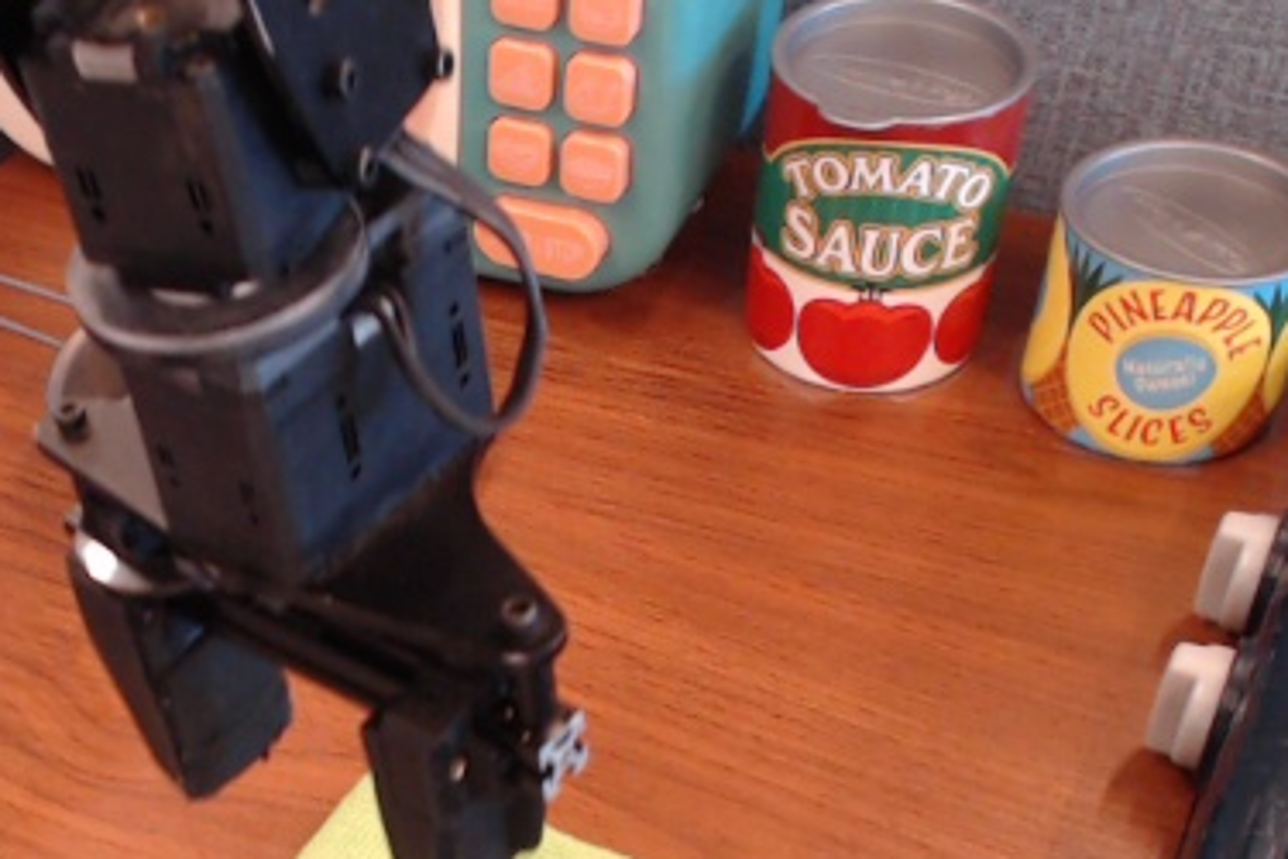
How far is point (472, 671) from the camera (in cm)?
29.4
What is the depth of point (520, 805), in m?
0.332
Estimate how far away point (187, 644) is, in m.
0.344
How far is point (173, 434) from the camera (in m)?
0.293
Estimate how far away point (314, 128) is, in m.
0.253
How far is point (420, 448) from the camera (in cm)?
30.6
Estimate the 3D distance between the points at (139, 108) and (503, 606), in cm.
8.1
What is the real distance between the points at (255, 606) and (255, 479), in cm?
4.1
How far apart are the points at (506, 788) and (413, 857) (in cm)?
2.1
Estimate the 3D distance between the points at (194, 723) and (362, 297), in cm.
9.6
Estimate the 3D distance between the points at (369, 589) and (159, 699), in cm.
6.4
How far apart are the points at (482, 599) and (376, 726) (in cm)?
2.5
